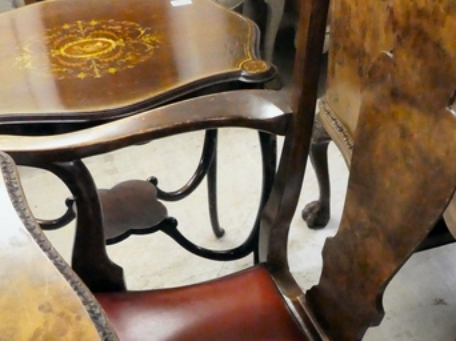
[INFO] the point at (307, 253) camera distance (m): 2.13
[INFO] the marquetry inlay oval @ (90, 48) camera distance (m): 1.77
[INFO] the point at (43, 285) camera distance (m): 1.13
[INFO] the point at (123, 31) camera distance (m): 1.84
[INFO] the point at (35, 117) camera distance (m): 1.57
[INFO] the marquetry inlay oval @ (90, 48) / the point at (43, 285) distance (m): 0.78
